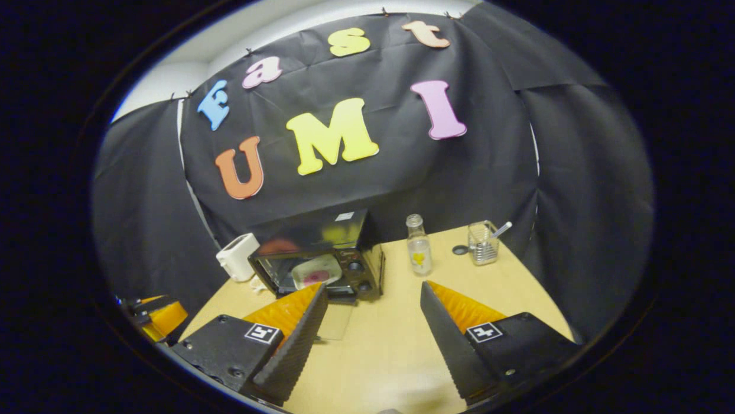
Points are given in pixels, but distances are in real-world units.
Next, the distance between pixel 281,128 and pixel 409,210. 69.2cm.
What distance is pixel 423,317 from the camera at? 33.9cm.
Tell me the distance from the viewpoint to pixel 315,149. 73.9cm.
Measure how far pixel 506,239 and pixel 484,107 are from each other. 71.6cm.
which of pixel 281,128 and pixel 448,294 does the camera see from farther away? Pixel 281,128.
